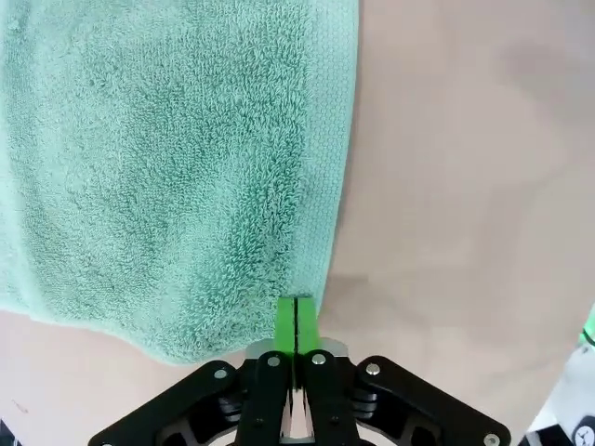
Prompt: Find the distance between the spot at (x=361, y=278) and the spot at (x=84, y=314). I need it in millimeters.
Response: 161 mm

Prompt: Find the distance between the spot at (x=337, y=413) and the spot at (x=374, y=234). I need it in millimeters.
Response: 81 mm

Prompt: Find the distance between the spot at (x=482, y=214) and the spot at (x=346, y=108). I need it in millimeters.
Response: 76 mm

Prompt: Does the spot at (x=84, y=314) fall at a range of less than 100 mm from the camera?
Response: nope

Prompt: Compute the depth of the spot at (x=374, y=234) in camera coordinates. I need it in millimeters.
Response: 142 mm

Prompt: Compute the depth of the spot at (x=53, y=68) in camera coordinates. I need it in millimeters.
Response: 120 mm

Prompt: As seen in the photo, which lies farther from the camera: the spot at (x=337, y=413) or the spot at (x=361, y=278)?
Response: the spot at (x=361, y=278)

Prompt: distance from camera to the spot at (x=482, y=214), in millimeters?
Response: 135 mm

